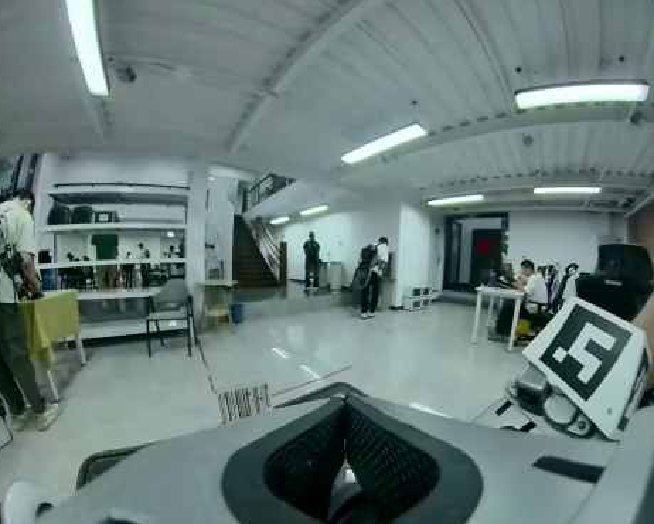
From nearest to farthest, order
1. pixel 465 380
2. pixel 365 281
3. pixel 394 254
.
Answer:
pixel 465 380, pixel 365 281, pixel 394 254

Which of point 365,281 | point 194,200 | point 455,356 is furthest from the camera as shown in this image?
point 365,281

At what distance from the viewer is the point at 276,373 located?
170.7 cm

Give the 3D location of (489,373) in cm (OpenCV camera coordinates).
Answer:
(158.7, 104.5, 159.3)

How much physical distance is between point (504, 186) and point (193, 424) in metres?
5.490

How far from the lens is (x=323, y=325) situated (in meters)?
3.231

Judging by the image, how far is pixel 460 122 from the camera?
7.352 ft

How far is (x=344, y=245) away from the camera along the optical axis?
5.412 metres

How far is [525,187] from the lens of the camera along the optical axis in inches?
121.38

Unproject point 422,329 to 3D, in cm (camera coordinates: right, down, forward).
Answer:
(150.6, 103.7, 307.1)

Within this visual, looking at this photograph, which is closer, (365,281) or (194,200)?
(194,200)

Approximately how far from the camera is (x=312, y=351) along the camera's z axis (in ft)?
7.224

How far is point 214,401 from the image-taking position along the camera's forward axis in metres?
1.241

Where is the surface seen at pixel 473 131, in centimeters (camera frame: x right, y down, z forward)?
(177.3, -169.6, 218.4)

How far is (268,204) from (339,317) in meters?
3.394

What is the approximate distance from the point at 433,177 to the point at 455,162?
76.7 centimetres

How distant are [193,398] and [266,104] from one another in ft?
9.122

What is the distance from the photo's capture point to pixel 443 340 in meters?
2.533

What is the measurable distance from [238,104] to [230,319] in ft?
9.155

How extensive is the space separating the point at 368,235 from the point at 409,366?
11.410 ft

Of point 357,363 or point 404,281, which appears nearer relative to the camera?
point 357,363

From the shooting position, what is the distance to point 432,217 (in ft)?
17.263

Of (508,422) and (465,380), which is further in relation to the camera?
(465,380)
